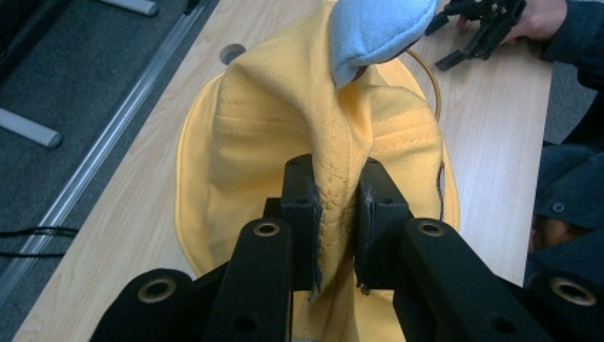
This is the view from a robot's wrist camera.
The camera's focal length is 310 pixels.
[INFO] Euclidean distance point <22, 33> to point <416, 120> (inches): 83.9
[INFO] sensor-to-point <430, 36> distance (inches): 21.0
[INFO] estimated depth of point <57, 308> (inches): 16.9
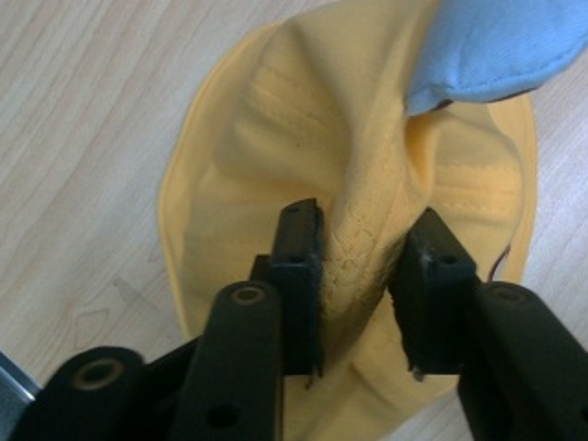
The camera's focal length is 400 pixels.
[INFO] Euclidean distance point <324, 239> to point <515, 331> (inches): 1.7
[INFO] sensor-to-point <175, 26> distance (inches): 8.4
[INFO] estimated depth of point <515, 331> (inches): 2.4
